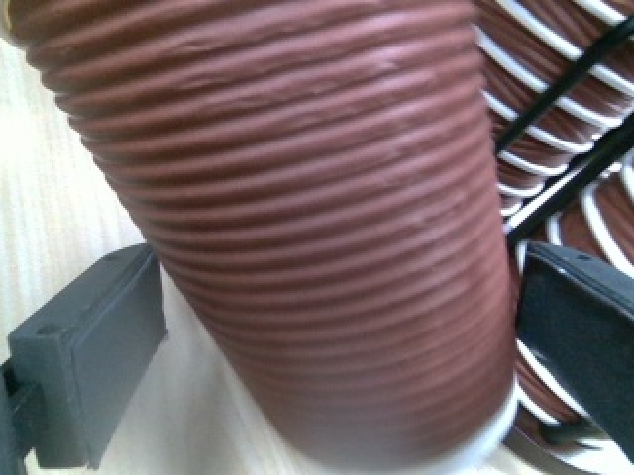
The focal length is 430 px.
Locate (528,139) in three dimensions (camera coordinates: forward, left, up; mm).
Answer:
(171, -82, 38)

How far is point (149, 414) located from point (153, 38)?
0.329 ft

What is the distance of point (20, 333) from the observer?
6.0cm

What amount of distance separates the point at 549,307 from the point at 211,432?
0.095 m

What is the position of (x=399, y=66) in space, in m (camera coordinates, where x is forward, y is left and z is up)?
(0.053, -0.010, 0.021)

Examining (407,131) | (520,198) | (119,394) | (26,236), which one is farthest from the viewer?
(520,198)

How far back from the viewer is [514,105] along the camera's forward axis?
0.170 metres

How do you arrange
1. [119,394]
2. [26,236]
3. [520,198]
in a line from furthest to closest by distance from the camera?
[520,198] > [26,236] > [119,394]

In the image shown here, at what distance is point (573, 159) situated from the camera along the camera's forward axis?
0.170 meters

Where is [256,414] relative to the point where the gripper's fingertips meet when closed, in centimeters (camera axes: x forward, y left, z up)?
(1.8, 2.3, -4.8)

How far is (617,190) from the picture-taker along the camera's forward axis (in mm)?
142

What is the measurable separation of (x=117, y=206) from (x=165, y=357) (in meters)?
0.060

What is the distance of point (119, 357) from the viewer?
0.075m

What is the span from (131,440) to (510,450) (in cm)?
13.4

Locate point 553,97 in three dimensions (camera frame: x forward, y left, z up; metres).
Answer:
(0.155, -0.084, 0.050)

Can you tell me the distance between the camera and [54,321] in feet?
0.206

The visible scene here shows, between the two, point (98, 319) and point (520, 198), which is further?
point (520, 198)

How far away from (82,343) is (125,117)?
3.5cm

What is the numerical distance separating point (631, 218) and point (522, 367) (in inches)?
2.44

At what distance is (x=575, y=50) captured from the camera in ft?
0.500

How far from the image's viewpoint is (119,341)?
75 mm

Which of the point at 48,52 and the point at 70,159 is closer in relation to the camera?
the point at 48,52

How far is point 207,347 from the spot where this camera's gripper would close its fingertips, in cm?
5.5

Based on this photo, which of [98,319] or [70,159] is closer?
[98,319]

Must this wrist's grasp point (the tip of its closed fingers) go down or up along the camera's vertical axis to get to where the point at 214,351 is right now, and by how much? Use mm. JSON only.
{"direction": "down", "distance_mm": 30}

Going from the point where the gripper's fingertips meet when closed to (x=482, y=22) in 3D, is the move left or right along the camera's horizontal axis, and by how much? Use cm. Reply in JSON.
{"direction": "right", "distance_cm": 6.1}

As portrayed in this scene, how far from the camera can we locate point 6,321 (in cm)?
11.6
